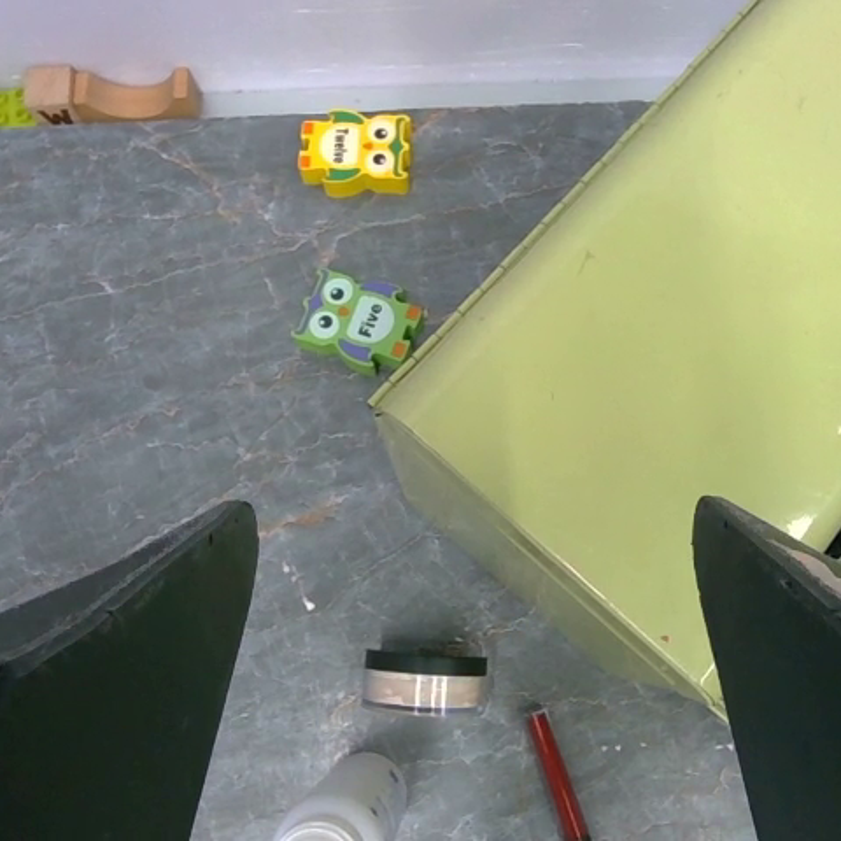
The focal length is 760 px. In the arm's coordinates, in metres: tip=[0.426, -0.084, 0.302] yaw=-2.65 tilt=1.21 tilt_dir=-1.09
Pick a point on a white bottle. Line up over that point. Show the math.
White bottle: at (353, 806)
Going straight down, the gripper lands at: (471, 622)
Offset right in the picture ≈ -0.045 m
Offset up in the picture ≈ -0.076 m
Picture right, in the arm's axes = (cos(yaw), sin(yaw)) = (cos(-2.65), sin(-2.65)) = (-0.882, -0.472)
Picture up, in the arm's axes = (-sin(yaw), cos(yaw)) = (0.472, -0.882)
Move = offset right × picture right + offset up × picture up = -0.045 × (-0.882, -0.472) + (-0.076) × (0.472, -0.882) = (0.004, 0.088) m
New position = tip + move = (0.426, -0.084) + (0.004, 0.088) = (0.430, 0.004) m
Distance to move = √(0.004² + 0.088²) = 0.088 m
Lined up to begin with (within 0.02 m)? 0.088 ≥ 0.02, so no
